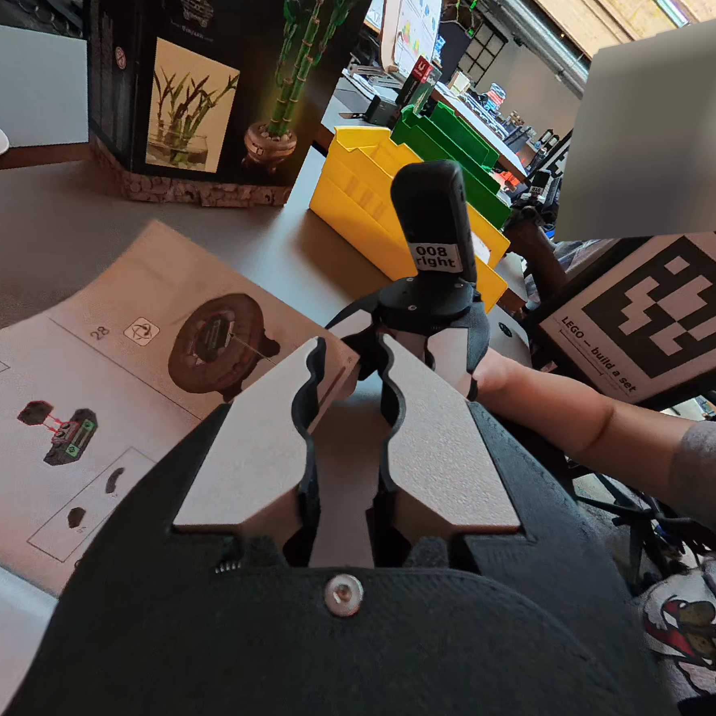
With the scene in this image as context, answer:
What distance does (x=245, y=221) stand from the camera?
359 mm

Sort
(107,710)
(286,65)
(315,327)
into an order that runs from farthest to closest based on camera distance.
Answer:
1. (286,65)
2. (315,327)
3. (107,710)

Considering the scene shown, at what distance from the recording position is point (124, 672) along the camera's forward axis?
0.041 m

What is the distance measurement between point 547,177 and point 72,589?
1087 millimetres

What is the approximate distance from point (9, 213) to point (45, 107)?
15.5cm

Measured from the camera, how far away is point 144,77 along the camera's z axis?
0.227 meters

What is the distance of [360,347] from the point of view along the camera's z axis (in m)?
0.245

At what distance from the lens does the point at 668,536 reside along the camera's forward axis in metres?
1.685

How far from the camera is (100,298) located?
217mm

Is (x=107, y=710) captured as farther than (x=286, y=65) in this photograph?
No

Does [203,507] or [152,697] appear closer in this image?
[152,697]

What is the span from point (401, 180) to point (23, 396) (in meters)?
0.240

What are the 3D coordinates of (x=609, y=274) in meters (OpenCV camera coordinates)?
(0.400, -0.131, 0.530)

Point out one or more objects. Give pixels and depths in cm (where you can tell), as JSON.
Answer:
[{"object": "green bin", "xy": [448, 148]}, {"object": "grey table", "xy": [28, 215], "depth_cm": 22.3}, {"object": "open instruction booklet", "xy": [112, 379], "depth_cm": 19.1}, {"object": "yellow bin", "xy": [356, 190], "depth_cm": 41.6}, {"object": "black-and-white marker", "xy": [658, 312], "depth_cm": 50.1}, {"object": "dark set box", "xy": [184, 85], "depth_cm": 24.5}]

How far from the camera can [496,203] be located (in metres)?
0.654

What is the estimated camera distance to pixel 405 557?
0.217 meters

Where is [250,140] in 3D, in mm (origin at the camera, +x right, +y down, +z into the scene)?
(-103, -207, 316)

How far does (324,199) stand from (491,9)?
6.911 metres
